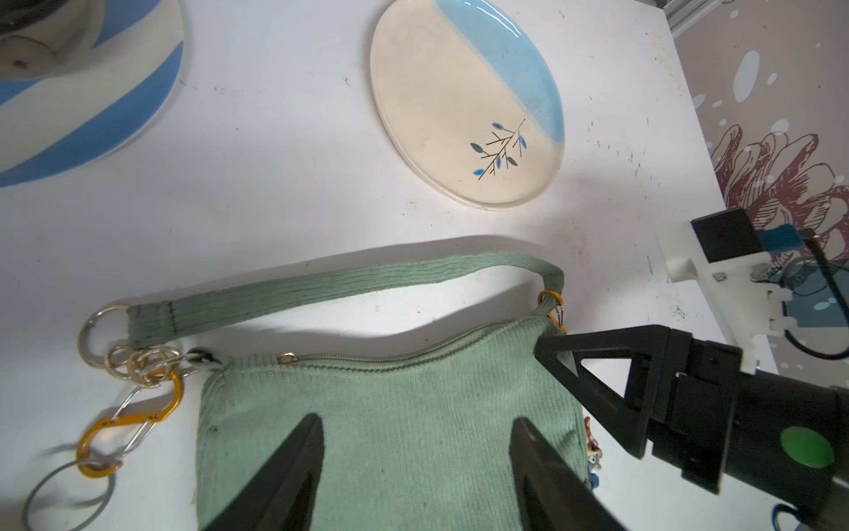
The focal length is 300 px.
> If this photo were rotated 180 degrees, would the strap seen at (163, 321) end up left of centre?
no
> From the camera's view, to sweep the strap seen at (163, 321) away from the gripper, do you sweep to the left?
yes
